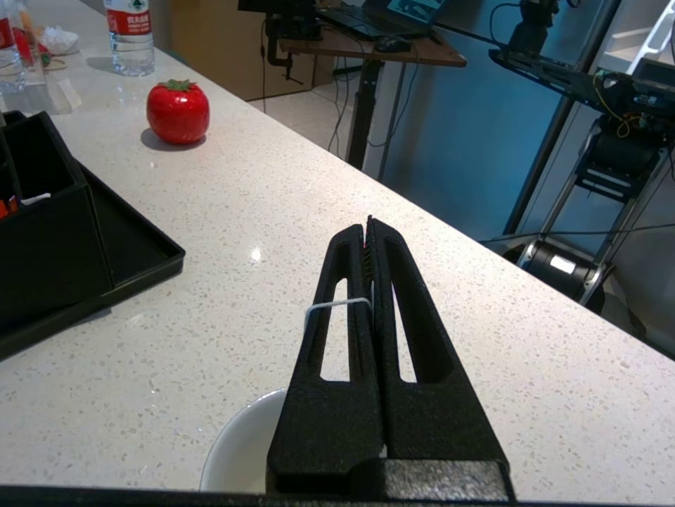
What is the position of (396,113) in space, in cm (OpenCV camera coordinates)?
(23.0, -55.2, 179.5)

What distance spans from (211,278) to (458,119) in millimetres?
1413

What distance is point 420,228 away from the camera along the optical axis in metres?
0.487

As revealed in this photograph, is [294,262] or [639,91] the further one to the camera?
[639,91]

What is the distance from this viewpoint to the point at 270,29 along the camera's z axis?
1.290 m

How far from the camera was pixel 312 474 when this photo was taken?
69 millimetres

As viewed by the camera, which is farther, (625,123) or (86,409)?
(625,123)

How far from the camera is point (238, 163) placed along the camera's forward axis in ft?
1.822

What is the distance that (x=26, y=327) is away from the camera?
0.309 meters

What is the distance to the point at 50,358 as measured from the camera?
1.020ft

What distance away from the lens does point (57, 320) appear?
32.2 cm

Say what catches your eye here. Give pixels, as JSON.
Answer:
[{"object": "thin white string", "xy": [338, 303]}]

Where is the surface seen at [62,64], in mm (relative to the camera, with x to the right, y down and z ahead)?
(-453, -312, 735)

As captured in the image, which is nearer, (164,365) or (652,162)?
(164,365)

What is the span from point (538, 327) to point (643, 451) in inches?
4.50

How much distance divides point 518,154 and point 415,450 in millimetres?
1574

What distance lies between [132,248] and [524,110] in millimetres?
1358

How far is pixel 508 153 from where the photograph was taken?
4.966 ft
